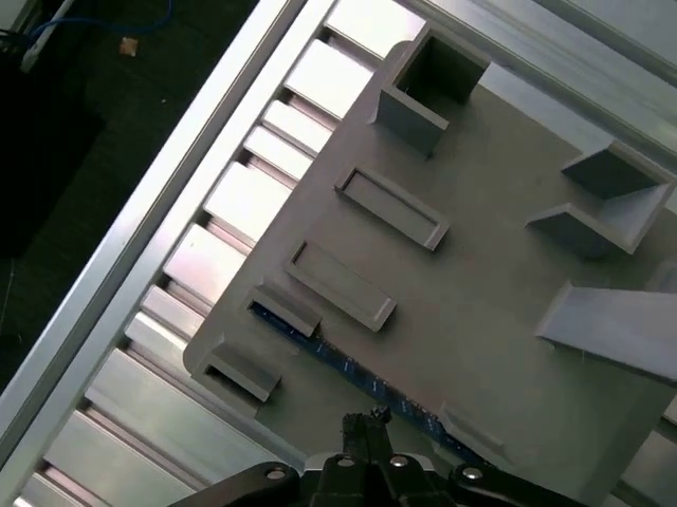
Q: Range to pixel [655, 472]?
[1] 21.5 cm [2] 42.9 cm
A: 1
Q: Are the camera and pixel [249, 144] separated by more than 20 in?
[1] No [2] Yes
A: 1
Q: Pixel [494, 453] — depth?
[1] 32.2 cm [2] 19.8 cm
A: 2
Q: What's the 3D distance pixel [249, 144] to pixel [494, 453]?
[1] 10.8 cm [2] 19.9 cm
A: 2
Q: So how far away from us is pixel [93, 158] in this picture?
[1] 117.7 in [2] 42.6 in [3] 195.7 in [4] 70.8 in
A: 2
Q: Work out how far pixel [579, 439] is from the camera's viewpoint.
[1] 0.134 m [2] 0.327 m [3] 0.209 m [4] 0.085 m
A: 3
